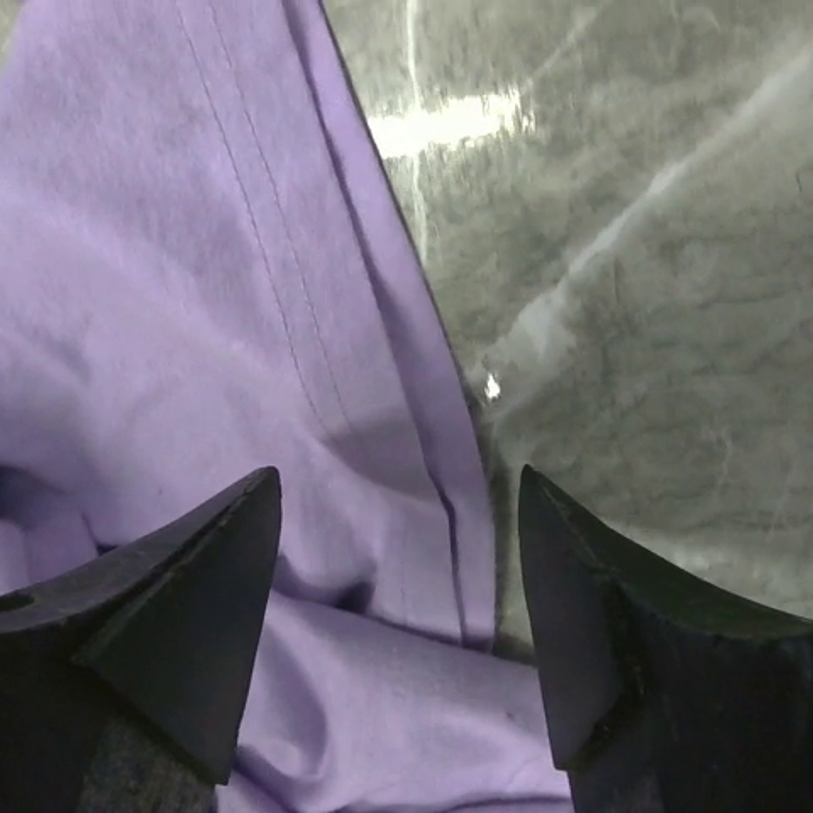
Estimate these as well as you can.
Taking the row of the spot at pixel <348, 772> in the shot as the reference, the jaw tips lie above it.
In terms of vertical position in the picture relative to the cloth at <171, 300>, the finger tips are further down.
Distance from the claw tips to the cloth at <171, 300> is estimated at 0.07 m.
